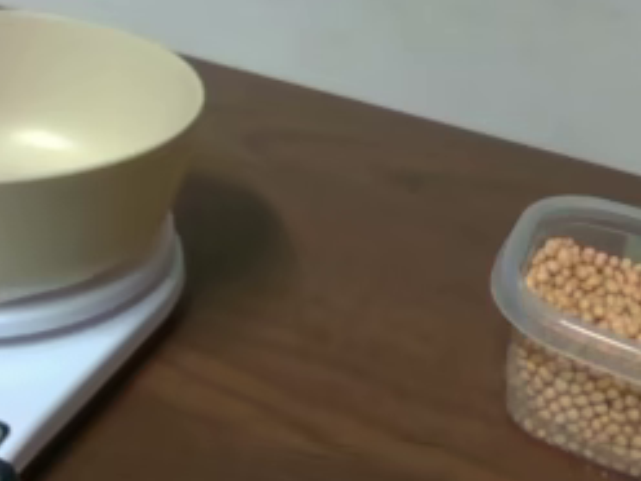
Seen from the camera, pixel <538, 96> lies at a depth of 0.595 m.
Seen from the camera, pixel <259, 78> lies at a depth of 0.662 m.
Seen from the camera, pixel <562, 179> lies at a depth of 0.568 m.
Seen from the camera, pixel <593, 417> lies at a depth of 0.318 m.
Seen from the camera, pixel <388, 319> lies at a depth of 0.412 m.
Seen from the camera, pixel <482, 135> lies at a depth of 0.617 m.
